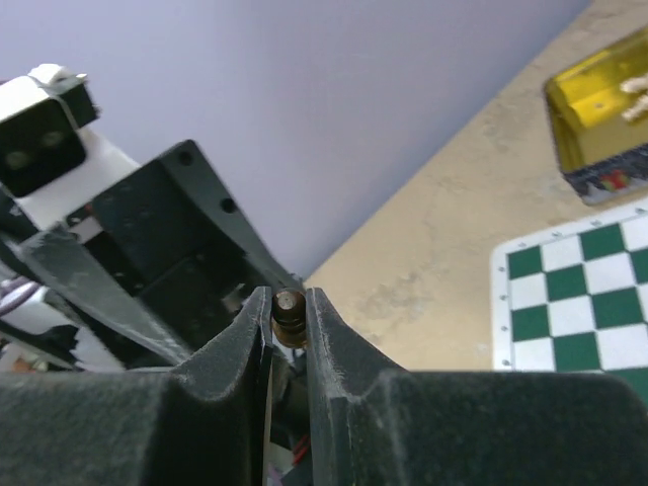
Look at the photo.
### What depth would a depth sensor at the camera report for the point at (305, 333), in millimetres?
roughly 138 mm

### Let me know the depth of the point at (194, 26). Measure in millimetres.
roughly 581 mm

### Does the point at (585, 114) or the point at (367, 270) sit farther from the camera?
the point at (367, 270)

### Farther one, the point at (566, 60) or the point at (136, 310)?
the point at (566, 60)

### What distance is the point at (369, 268) from the camera at, in millimetres?
roughly 681 mm

